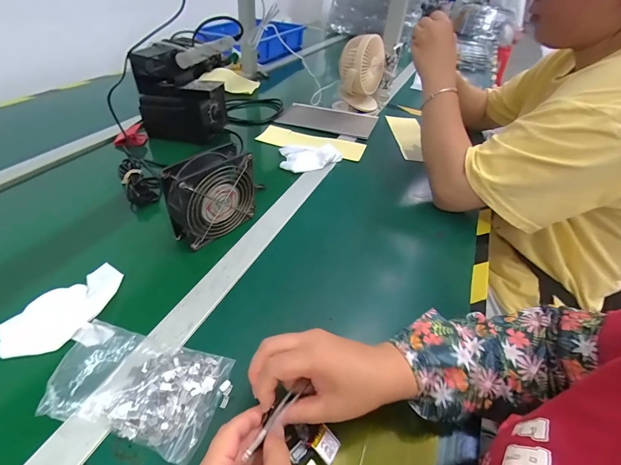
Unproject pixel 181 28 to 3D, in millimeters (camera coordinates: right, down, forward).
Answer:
(-416, -658, 1026)

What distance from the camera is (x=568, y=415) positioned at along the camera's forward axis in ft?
0.686

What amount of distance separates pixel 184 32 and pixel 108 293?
983 mm

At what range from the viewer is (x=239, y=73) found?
107.8cm

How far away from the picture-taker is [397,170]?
2.249 ft

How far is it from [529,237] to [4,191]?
0.957 metres

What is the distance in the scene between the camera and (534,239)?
1.903ft

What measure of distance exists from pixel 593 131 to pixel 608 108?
0.101 feet

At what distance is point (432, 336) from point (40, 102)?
1.077 meters

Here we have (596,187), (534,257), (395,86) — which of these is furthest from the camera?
(395,86)

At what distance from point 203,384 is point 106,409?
0.273 feet

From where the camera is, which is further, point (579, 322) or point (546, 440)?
point (579, 322)

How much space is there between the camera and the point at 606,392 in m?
0.203

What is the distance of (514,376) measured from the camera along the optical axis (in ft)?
0.941

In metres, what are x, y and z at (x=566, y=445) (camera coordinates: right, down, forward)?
(0.158, 0.132, 0.197)

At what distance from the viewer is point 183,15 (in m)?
1.000

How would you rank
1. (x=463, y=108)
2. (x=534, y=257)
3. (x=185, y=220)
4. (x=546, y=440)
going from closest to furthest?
(x=546, y=440) < (x=185, y=220) < (x=534, y=257) < (x=463, y=108)

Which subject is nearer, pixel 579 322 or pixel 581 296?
pixel 579 322

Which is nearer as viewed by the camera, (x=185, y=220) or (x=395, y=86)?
(x=185, y=220)

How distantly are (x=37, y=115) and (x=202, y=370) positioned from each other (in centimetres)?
92.5

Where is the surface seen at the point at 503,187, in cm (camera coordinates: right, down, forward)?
(29.9, -7.1, 49.5)

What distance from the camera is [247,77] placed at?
1.063 meters

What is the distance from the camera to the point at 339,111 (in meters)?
0.885
